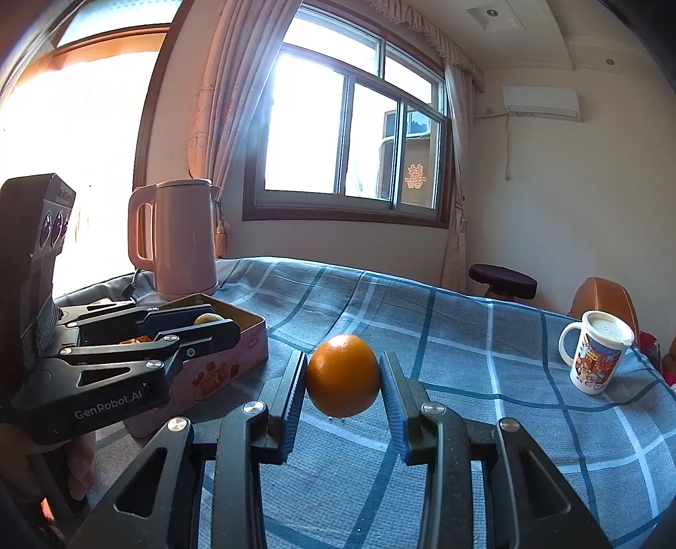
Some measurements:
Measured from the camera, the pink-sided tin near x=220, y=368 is 9.1 inches away.
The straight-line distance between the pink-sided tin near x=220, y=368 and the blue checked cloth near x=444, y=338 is 11.9 inches.
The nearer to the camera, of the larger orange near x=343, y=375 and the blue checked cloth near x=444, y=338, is the larger orange.
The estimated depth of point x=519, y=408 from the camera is 8.6 inches.
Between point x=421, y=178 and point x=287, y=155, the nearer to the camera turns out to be point x=287, y=155.
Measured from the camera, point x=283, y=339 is 13.6 inches away.
